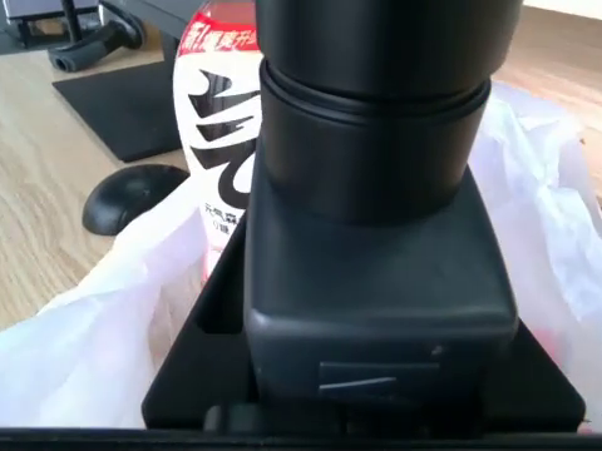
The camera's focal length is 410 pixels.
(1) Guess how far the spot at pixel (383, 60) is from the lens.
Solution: 0.050m from the camera.
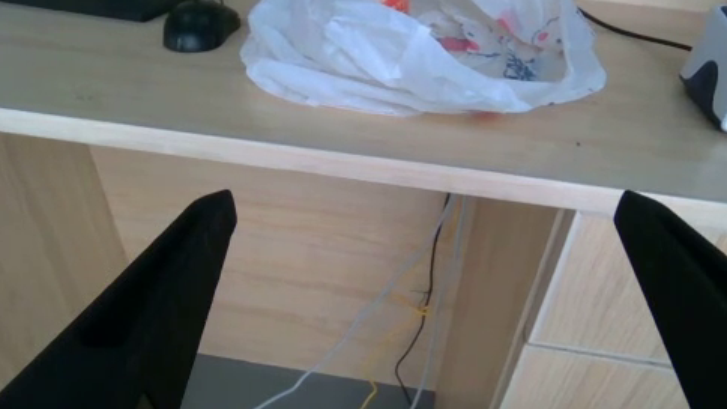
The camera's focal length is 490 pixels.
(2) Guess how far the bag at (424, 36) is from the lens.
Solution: 0.275m from the camera.
